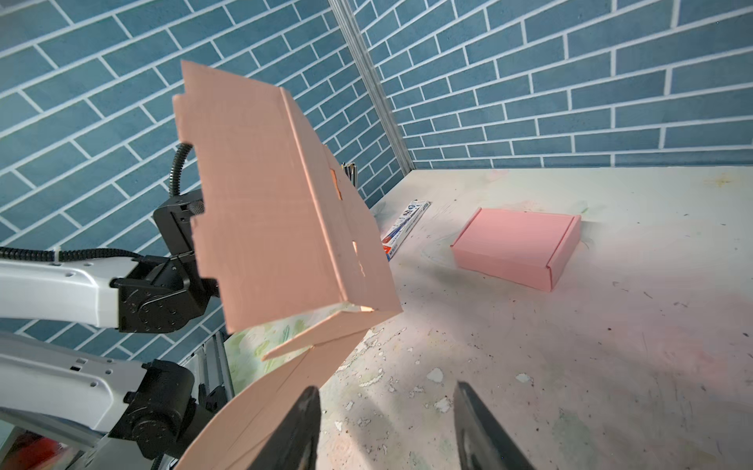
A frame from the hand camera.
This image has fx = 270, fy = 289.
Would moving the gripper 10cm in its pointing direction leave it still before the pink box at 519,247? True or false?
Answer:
True.
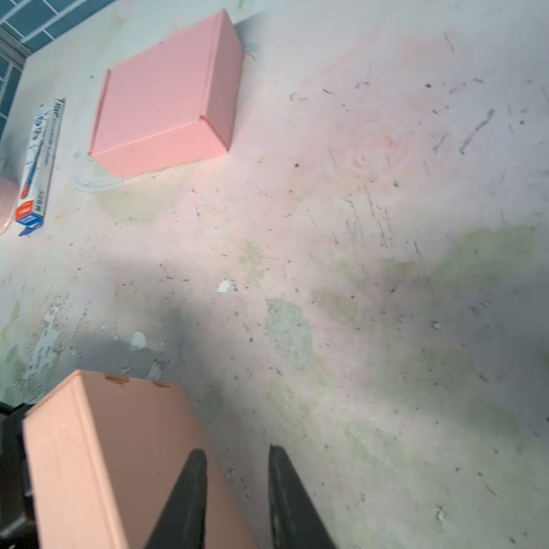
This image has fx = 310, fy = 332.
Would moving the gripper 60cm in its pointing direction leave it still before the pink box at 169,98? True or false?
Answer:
False.
